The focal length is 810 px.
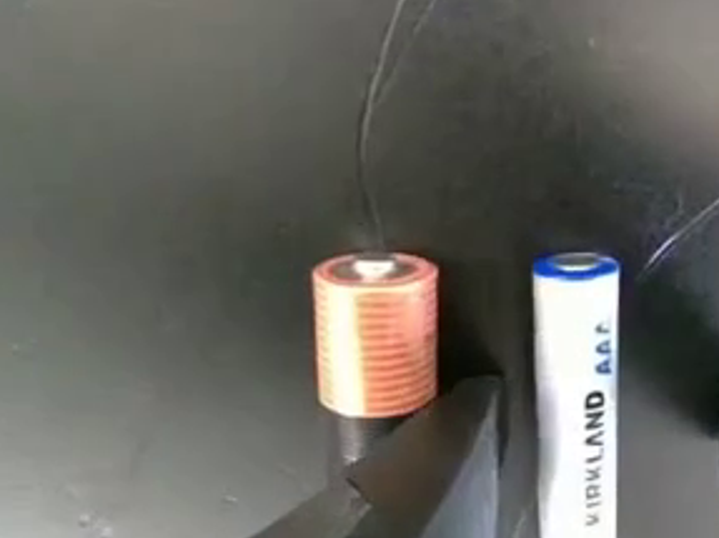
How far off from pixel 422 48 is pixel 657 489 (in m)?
0.061

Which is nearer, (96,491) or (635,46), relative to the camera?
(635,46)

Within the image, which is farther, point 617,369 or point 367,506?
point 617,369

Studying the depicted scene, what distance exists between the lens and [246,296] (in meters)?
0.095

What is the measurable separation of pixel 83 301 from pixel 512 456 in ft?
0.170

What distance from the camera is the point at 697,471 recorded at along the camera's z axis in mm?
97

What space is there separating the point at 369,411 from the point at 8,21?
54mm

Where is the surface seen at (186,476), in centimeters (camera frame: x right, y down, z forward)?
(-2.0, 2.5, 10.1)

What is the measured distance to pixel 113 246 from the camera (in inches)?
3.72

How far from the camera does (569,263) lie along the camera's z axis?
8.9 centimetres

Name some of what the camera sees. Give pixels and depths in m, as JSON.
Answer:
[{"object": "white battery", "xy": [574, 419], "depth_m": 0.091}, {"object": "copper-topped battery", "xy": [379, 334], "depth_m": 0.088}]

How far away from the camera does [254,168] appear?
90mm

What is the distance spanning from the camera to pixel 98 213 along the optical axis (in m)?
0.094

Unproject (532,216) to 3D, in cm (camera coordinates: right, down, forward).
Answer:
(1.9, -0.6, 8.9)

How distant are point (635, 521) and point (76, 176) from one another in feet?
0.252

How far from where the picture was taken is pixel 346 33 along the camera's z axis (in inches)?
3.36

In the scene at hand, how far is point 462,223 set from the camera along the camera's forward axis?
9.0 cm
